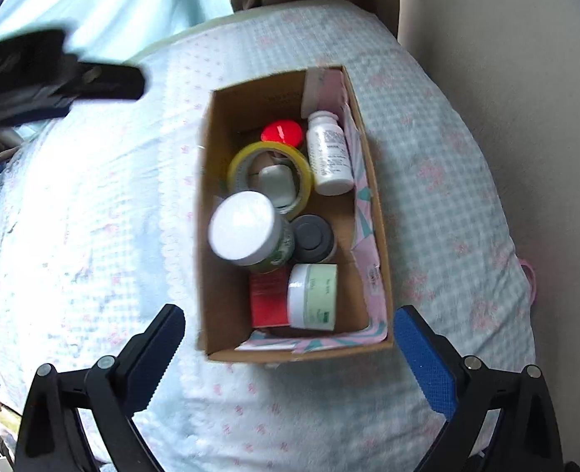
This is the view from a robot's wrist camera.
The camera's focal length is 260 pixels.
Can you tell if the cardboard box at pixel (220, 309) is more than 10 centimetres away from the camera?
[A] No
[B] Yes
B
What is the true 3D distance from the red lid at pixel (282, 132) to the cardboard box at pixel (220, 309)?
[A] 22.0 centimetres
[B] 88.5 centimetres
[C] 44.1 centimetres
A
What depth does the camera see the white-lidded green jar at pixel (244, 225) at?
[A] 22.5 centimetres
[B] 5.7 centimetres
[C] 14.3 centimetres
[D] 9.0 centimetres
A
